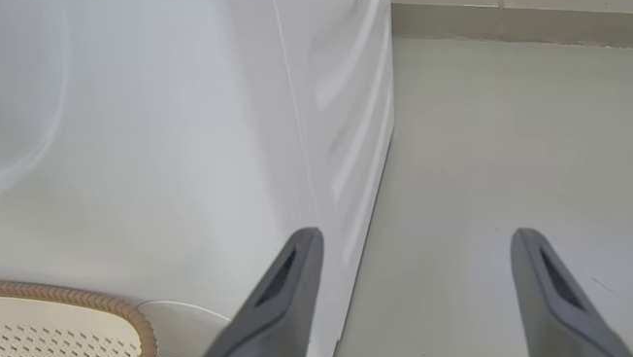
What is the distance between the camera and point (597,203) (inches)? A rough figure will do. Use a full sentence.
Along the camera's viewing axis, point (597,203) is 23 inches out.

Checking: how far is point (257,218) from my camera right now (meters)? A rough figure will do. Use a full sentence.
Seen from the camera, point (257,218) lies at a depth of 0.31 meters.

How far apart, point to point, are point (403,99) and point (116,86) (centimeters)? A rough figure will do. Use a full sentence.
A string stretched from point (403,99) to point (116,86) would measure 64 centimeters.

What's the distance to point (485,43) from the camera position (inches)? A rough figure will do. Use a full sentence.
Point (485,43) sits 39 inches from the camera.

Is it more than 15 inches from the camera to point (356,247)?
yes

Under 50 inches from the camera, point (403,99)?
yes

